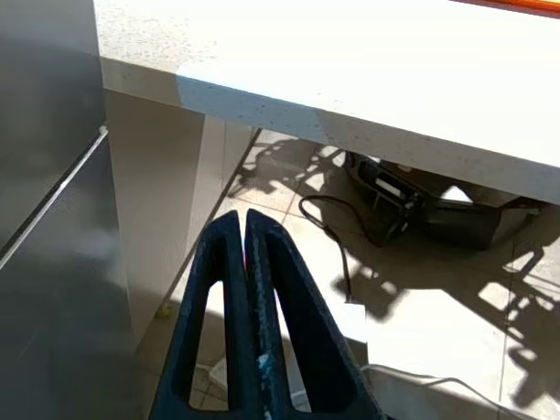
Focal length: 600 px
* **the point at (404, 115) depth estimate:** 1.9 ft
* **the point at (534, 393) depth estimate:** 4.4 ft
* **the point at (485, 408) depth estimate:** 4.2 ft
